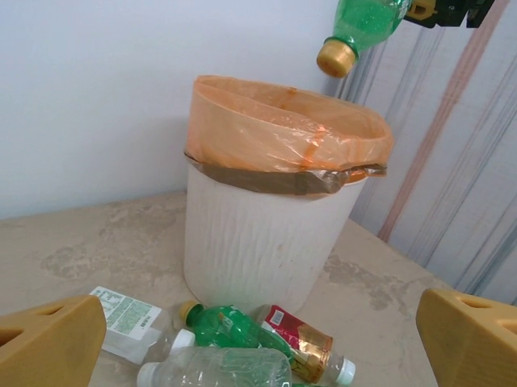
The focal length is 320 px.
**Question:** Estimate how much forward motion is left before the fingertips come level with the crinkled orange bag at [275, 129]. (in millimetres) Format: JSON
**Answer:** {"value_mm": 234}

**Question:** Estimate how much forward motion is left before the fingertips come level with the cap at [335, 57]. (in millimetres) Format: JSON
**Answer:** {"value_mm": 153}

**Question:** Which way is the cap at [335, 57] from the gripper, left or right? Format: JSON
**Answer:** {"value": "right"}

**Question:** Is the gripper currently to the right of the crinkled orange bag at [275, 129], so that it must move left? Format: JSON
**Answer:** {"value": false}

